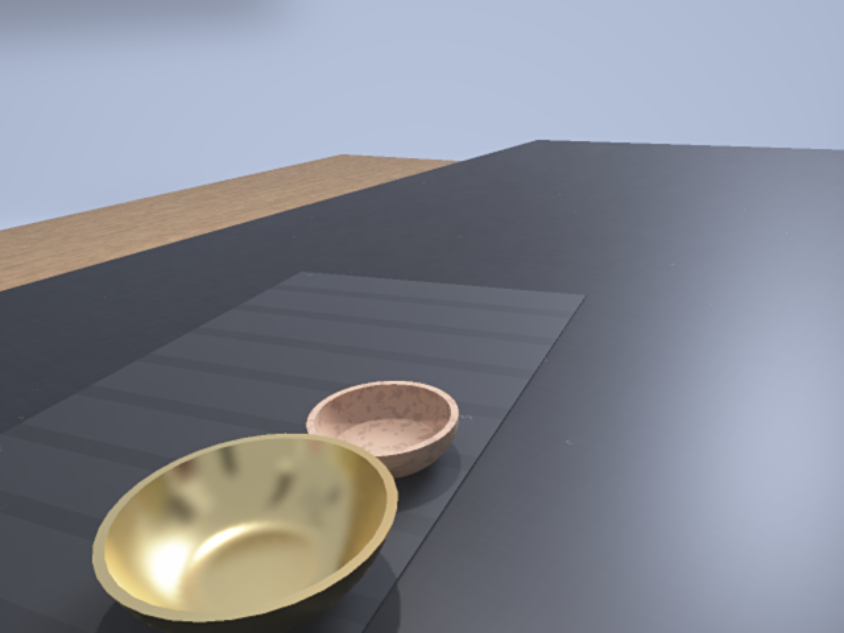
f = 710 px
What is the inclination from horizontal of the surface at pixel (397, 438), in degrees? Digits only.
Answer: 0
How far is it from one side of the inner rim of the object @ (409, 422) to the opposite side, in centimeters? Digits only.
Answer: 5.1
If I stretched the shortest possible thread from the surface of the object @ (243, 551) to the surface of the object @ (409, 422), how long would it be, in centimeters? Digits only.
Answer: 0.7
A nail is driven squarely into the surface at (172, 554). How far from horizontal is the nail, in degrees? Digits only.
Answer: 47
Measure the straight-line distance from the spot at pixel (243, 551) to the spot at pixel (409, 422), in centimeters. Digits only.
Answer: 8.9
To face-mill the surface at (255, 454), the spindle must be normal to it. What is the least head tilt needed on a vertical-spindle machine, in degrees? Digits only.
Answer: 68
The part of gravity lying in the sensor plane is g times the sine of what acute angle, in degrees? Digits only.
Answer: 69
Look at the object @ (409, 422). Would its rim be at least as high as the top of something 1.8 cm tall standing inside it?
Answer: no
